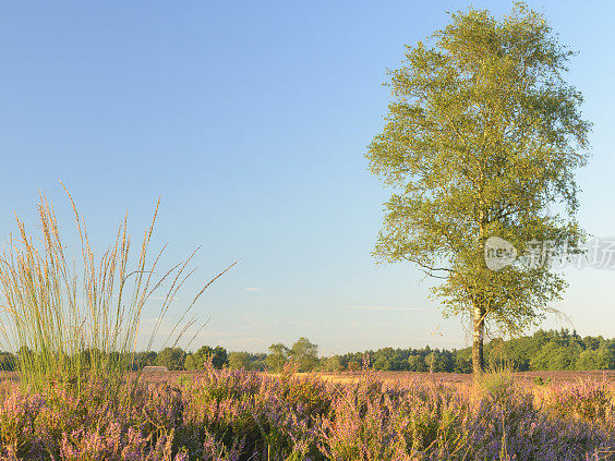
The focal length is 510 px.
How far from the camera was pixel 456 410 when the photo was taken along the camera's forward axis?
4443mm

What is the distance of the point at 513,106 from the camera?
18998 mm

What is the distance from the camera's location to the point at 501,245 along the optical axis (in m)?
17.6

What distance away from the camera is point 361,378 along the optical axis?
17.5 ft

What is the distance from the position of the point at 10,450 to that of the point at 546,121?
20.2 m

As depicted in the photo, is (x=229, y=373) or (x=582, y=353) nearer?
(x=229, y=373)

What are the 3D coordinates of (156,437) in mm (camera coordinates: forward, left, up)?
(3675, 1111, -1525)

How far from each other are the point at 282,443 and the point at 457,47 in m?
19.3

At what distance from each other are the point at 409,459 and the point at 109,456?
5.81 ft

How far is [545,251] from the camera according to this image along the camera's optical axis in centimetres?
1819

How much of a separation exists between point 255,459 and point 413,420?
1164mm

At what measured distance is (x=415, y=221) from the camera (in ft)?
59.6

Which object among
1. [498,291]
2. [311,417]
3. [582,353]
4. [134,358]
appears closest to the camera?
[311,417]

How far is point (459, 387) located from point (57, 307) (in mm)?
5292

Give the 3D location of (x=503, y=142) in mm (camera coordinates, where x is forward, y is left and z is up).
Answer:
(18386, -6843, 3074)

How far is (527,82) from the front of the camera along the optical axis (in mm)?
19746

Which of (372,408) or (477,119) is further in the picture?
(477,119)

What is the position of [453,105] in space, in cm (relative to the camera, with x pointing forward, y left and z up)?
(1840, -509, 438)

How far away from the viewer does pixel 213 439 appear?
10.7ft

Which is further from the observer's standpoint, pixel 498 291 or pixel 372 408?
pixel 498 291

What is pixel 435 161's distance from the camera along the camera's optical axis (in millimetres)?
18051

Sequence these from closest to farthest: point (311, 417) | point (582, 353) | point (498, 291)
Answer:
point (311, 417), point (498, 291), point (582, 353)

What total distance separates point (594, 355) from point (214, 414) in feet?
160
